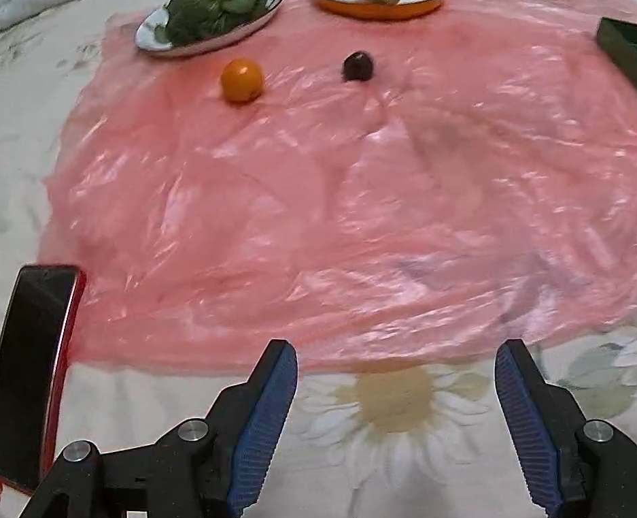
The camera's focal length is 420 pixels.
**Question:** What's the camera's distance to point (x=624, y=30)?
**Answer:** 35.2 centimetres.

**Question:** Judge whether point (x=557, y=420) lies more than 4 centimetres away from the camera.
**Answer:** Yes.

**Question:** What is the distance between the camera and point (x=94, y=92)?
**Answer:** 38.1 centimetres.

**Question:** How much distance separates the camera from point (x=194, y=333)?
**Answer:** 22.6 centimetres.

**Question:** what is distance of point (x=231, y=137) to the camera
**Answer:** 31.1 centimetres.

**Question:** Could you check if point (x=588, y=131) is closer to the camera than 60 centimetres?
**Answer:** Yes.

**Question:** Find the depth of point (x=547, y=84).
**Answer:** 30.8 centimetres.

